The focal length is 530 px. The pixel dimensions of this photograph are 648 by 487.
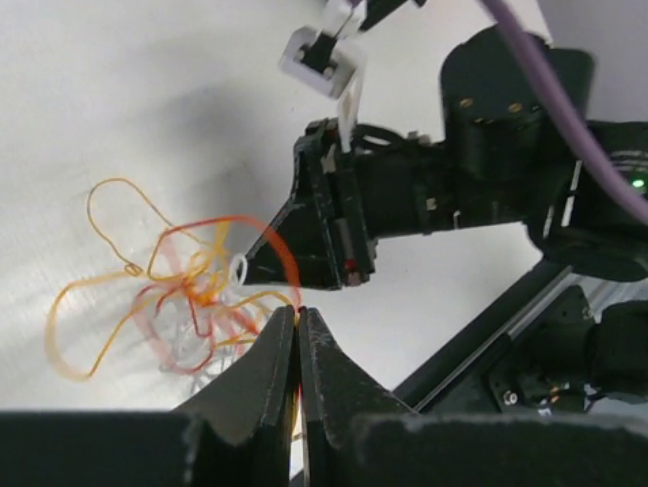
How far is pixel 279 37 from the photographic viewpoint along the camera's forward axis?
1.497ft

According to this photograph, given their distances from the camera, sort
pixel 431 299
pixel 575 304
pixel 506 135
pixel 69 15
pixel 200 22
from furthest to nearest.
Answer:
pixel 575 304
pixel 431 299
pixel 200 22
pixel 69 15
pixel 506 135

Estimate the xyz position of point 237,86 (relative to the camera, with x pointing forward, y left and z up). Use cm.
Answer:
(42.7, 7.0, 12.6)

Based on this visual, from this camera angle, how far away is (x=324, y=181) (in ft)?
1.051

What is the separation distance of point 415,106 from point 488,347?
25.3cm

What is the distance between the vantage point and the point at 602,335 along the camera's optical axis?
19.81 inches

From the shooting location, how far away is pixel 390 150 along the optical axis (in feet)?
1.053

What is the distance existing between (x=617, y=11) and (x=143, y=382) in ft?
2.267

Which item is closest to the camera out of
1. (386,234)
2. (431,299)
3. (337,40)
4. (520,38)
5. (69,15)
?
(520,38)

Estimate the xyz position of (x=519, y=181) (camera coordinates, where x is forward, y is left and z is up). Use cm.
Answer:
(29.5, -10.6, 3.4)

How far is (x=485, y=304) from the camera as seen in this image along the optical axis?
1.829 feet

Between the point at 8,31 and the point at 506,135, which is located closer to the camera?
the point at 506,135

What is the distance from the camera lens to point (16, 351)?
1.041 feet

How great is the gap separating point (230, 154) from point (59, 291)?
0.531ft

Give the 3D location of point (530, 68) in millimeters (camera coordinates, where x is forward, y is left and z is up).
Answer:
(230, -87, 74)

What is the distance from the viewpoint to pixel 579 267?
30.0cm

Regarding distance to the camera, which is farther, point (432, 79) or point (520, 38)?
point (432, 79)

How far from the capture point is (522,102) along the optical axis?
24.5 cm

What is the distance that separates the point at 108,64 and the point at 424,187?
0.238 metres

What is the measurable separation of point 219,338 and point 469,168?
21.6 centimetres

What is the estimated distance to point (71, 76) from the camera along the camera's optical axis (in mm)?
357

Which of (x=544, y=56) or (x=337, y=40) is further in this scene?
(x=337, y=40)

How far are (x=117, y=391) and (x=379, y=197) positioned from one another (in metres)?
0.213
